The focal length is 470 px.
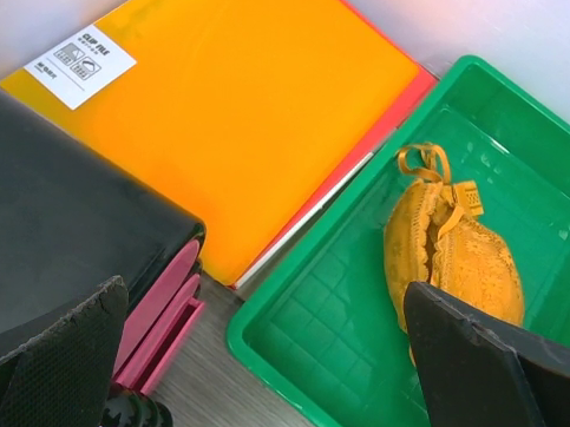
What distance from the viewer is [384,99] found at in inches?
17.58

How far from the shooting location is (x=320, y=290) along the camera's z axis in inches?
15.42

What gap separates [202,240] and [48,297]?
0.252ft

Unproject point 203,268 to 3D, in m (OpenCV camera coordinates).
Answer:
(-0.063, 0.042, 0.356)

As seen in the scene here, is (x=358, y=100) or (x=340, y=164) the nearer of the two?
(x=340, y=164)

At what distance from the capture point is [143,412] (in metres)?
0.247

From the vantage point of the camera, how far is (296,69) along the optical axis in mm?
443

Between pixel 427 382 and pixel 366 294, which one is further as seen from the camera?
pixel 366 294

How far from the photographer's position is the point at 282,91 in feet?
1.406

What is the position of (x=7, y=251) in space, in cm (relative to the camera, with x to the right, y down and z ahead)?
(-11.5, 1.6, 19.0)

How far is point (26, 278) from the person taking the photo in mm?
186

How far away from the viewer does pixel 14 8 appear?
1.138 ft

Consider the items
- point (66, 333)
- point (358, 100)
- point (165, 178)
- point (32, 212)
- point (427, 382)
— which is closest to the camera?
point (66, 333)

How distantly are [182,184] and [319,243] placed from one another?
119 millimetres

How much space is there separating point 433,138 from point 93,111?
1.068ft

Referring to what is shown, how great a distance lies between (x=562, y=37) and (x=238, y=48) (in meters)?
0.286

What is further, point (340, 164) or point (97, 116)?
point (340, 164)

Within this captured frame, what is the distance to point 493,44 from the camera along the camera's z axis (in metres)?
0.453

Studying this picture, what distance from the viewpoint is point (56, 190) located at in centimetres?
20.4

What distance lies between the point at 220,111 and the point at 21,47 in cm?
16.5

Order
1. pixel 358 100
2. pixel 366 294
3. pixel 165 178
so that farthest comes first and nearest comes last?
pixel 358 100 > pixel 366 294 > pixel 165 178

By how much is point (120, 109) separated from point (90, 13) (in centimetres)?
10.1

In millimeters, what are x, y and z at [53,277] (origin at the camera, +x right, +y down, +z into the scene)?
(-96, 27, 189)
